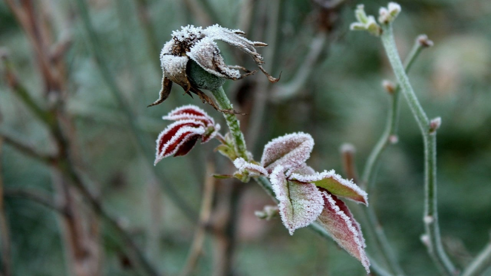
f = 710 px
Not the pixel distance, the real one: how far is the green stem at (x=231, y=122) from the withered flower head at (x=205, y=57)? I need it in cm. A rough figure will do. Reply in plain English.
A straight line from the green stem at (x=231, y=122) to the withered flower head at (x=205, y=57) would be 2 cm long.
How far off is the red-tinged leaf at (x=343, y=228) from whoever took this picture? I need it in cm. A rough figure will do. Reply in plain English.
The distance between the lens and the red-tinged leaf at (x=343, y=228) is 23 cm.
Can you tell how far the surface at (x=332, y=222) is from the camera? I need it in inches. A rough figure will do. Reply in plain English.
Along the camera's viewing axis, the surface at (x=332, y=222) is 9 in out.
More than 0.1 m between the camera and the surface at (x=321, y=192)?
Yes.
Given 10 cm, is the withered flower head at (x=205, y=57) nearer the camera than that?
No.
